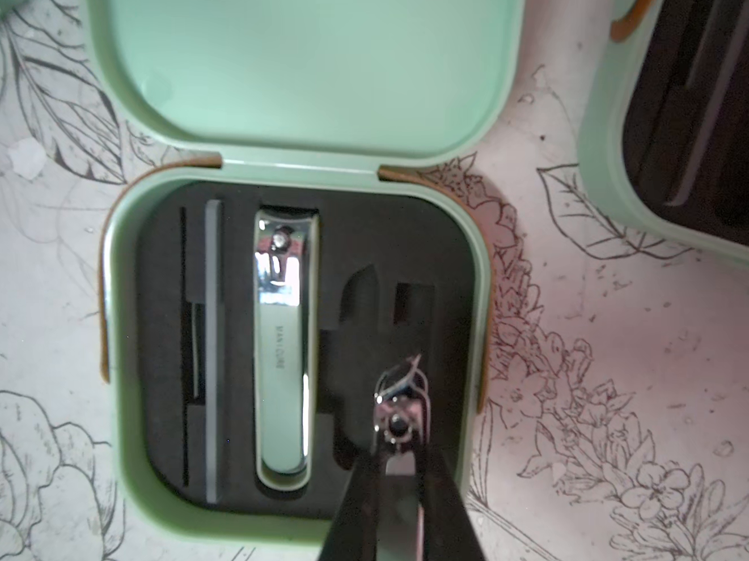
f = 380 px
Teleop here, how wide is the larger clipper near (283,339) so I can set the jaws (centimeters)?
1.9 centimeters

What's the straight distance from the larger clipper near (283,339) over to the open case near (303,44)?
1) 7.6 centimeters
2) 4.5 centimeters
1)

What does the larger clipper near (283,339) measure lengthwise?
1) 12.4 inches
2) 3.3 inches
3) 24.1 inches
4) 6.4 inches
2)

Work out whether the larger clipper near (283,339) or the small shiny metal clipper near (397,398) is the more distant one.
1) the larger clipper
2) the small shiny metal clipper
1)

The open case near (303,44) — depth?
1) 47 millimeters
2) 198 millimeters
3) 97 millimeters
3)

